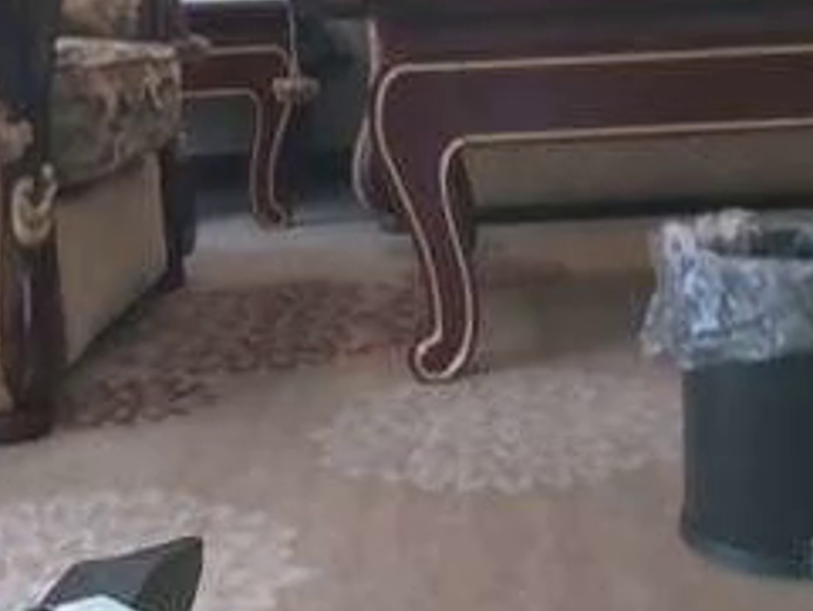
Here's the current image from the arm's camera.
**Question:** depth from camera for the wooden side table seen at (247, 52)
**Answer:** Approx. 2.889 m.

